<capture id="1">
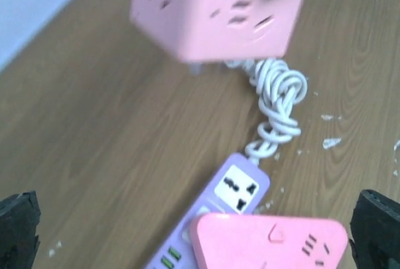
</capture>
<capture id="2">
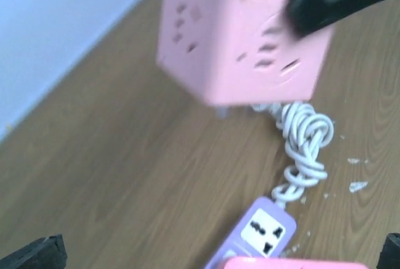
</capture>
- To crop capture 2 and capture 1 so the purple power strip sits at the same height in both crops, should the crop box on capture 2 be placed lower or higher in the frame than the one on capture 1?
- Lower.
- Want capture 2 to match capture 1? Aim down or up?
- Down.
